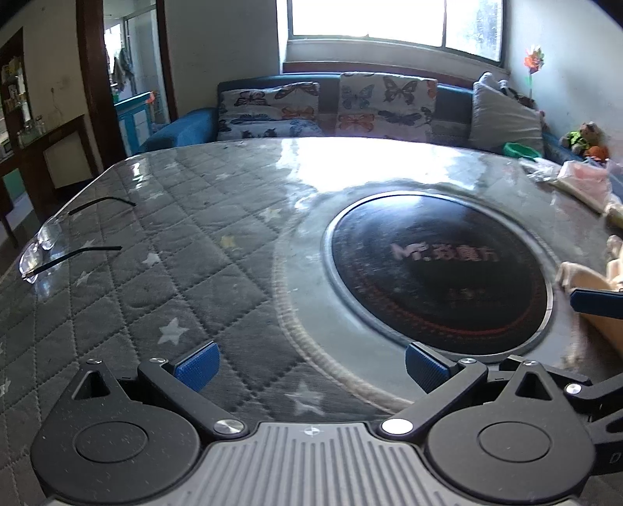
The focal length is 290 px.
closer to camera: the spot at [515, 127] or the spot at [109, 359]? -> Of the spot at [515, 127] and the spot at [109, 359], the lower depth value goes to the spot at [109, 359].
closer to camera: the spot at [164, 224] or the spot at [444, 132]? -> Of the spot at [164, 224] and the spot at [444, 132], the lower depth value goes to the spot at [164, 224].
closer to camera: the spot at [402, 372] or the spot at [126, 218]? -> Of the spot at [402, 372] and the spot at [126, 218], the lower depth value goes to the spot at [402, 372].
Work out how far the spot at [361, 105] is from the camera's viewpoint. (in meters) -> The image puts the spot at [361, 105] at a depth of 1.50 m.
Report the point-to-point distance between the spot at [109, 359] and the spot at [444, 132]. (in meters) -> The straight-line distance between the spot at [109, 359] and the spot at [444, 132] is 1.99 m.
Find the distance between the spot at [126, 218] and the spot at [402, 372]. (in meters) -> Measured point to point, the spot at [126, 218] and the spot at [402, 372] are 0.36 m apart.
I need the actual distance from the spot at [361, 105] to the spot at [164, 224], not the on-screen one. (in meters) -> As the crow flies, the spot at [361, 105] to the spot at [164, 224] is 1.59 m.
